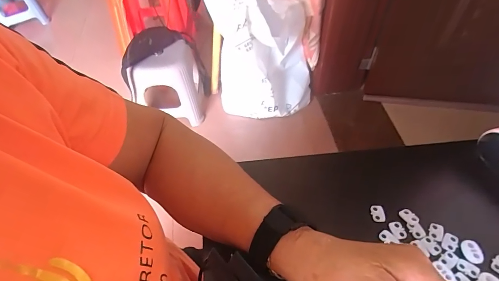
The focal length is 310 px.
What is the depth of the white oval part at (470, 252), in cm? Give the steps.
Edges: (465, 240), (480, 264)
Physical size ≈ 2.8 cm
Apparent size = √((480 − 465)² + (264 − 240)²) = 28 px
Distance from the camera = focal length × physical size / apparent size = 310 × 2.8 / 28 = 31.0 cm
